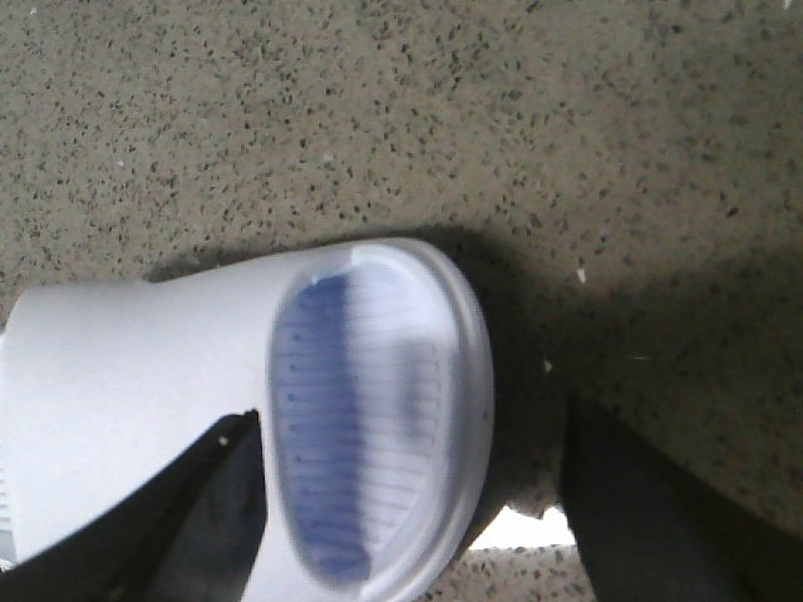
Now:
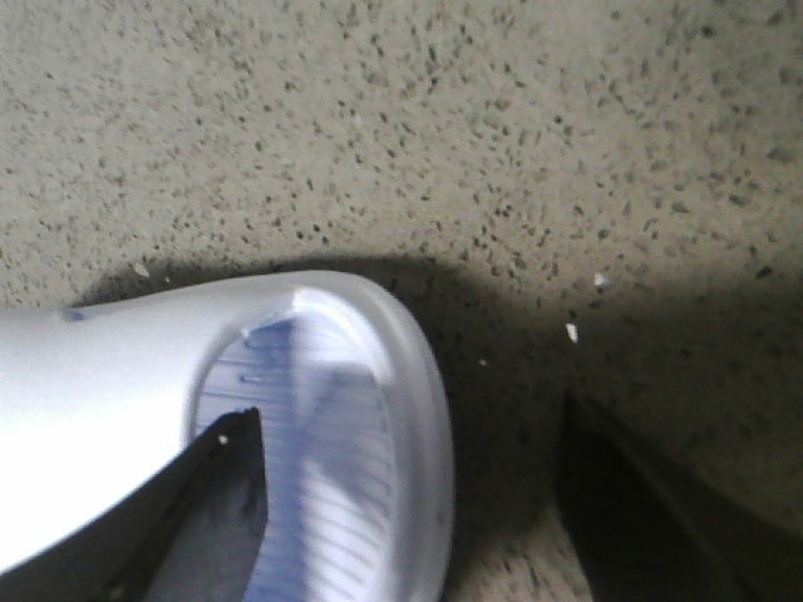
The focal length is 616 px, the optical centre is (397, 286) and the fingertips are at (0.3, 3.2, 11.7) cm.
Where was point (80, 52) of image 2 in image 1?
[133, 72]
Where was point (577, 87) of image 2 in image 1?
[577, 77]
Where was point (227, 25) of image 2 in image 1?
[272, 43]
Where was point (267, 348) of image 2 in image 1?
[320, 307]
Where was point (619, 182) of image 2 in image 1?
[613, 150]
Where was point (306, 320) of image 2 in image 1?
[364, 272]
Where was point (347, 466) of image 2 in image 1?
[400, 395]
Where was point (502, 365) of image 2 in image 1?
[523, 309]
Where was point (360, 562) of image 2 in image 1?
[410, 474]
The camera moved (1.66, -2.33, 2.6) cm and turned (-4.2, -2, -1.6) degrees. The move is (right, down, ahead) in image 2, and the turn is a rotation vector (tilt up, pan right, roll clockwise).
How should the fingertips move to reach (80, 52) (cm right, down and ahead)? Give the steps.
Match in image 1: (133, 72)
Lens distortion: small
With the camera's turn undone = (133, 72) rotated by (4.2, 2, 1.6) degrees = (158, 16)
Shift in x = 158 - 80 = 78 px
Pixels from centre = 158 - 397 = -239 px
Depth = (focal length * move right - pixels from centre * move ahead) / shift = (616 * 1.66 - (-239) * 2.6) / 78 = (1022.56 - (-621.4)) / 78 = 1643.96 / 78 = 21.1 cm
Right of the camera = (x - centre x) * depth / focal length = (80 - 397) * 21.1 / 616 = -10.9 cm
Down from the camera = (y - centre y) * depth / focal length = (52 - 286) * 21.1 / 616 = -8.0 cm
Offset = (right, down, depth) - fingertips = (-10.9, -8.0, 21.1) - (0.3, 3.2, 11.7) = (-11.2, -11.2, 9.4) cm
Between the fingers? no
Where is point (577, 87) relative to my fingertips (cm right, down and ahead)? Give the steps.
Match in image 1: (577, 77)
Lens distortion: small
With the camera's turn undone = (577, 77) rotated by (4.2, 2, 1.6) degrees = (613, 28)
Shift in y = 28 - 87 = -59 px
Pixels from centre = 28 - 286 = -258 px
Depth = (focal length * move down - pixels from centre * move ahead) / shift = (616 * (-2.33) - (-258) * 2.6) / (-59) = (-1435.28 - (-670.8)) / (-59) = -764.48 / (-59) = 13.0 cm
Right of the camera = (x - centre x) * depth / focal length = (577 - 397) * 13.0 / 616 = 3.8 cm
Down from the camera = (y - centre y) * depth / focal length = (87 - 286) * 13.0 / 616 = -4.2 cm
Offset = (right, down, depth) - fingertips = (3.8, -4.2, 13.0) - (0.3, 3.2, 11.7) = (3.5, -7.4, 1.3) cm
Between the fingers? no
